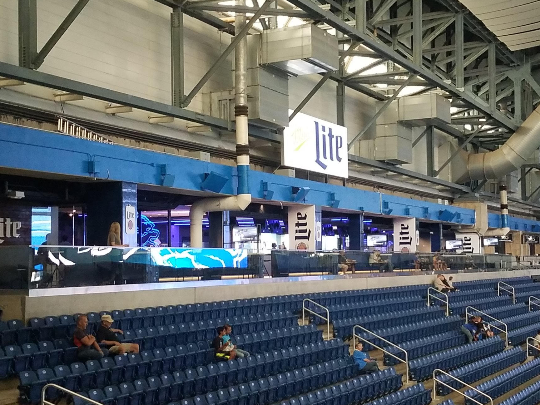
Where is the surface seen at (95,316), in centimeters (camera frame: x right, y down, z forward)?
(-281, 184, 1062)

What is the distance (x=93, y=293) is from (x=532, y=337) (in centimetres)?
1467

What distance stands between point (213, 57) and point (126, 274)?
9789 millimetres

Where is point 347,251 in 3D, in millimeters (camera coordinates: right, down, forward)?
(2292, 1445, 19257)

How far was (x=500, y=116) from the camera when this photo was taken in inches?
1202

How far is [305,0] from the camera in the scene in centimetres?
1630

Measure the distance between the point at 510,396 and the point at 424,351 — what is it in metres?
2.20

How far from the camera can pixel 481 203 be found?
37.3 m

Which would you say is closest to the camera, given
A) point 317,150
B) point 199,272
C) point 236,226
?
point 199,272

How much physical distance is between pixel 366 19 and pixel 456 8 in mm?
5496

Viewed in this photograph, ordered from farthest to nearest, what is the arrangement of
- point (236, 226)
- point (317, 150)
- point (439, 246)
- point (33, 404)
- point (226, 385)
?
point (439, 246) > point (236, 226) > point (317, 150) > point (226, 385) > point (33, 404)

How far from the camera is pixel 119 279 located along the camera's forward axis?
1194 centimetres

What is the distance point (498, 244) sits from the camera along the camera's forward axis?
43.5m

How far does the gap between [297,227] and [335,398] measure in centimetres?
1273

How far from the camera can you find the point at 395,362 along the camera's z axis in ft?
46.3

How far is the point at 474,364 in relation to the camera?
15.8 m

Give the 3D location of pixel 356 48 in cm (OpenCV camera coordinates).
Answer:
(308, -547, 2315)

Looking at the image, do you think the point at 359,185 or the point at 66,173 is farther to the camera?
the point at 359,185

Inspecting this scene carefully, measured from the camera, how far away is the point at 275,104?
64.1 feet

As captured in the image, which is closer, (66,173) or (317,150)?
(66,173)

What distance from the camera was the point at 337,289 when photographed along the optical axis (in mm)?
18237

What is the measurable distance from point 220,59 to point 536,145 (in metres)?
20.1

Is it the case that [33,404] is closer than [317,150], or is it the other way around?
[33,404]
